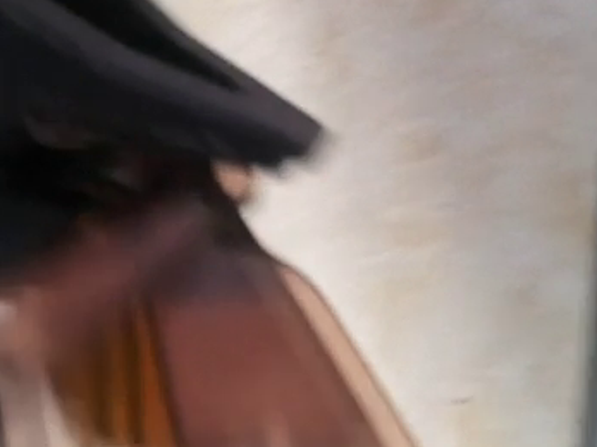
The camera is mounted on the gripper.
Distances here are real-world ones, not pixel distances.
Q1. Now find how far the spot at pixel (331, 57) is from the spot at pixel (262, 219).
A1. 8.0 centimetres.

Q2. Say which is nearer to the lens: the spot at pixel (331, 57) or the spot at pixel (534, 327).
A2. The spot at pixel (534, 327).

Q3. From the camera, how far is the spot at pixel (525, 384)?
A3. 26.6 centimetres.

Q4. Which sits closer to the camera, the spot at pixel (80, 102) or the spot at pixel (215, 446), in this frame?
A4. The spot at pixel (215, 446).

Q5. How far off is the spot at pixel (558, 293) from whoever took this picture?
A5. 27.4 centimetres.

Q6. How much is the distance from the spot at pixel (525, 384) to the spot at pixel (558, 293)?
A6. 3.1 centimetres.

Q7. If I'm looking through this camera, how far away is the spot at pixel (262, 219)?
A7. 35.6 centimetres.

